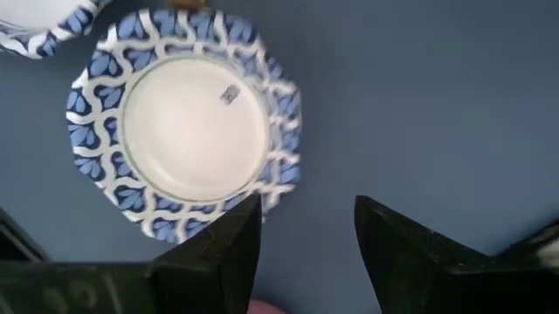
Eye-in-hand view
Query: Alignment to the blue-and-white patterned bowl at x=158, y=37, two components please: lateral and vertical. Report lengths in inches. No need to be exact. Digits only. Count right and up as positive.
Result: (-4, 3)
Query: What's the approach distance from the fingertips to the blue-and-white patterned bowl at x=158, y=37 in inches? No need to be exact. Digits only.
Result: 6
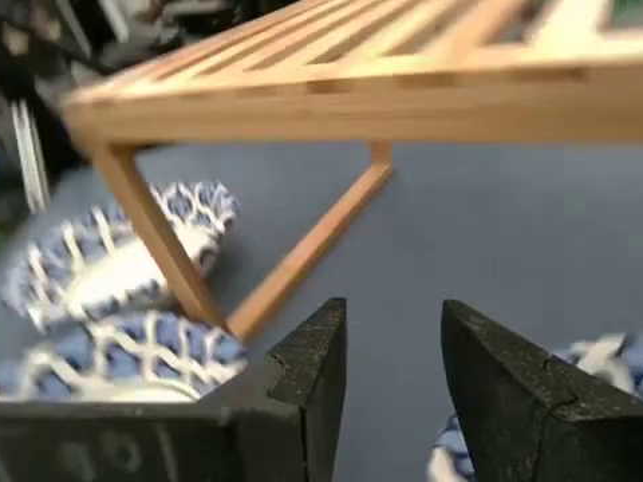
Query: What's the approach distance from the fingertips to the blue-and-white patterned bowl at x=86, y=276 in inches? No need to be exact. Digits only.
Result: 9
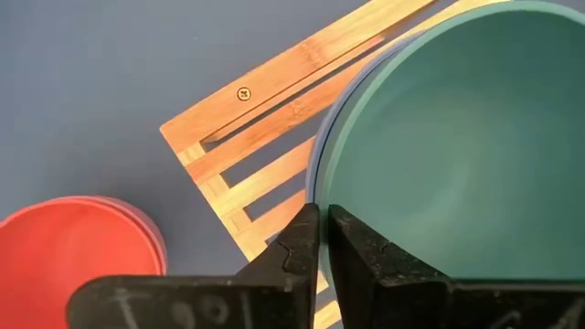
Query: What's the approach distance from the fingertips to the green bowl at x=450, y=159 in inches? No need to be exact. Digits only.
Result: 2
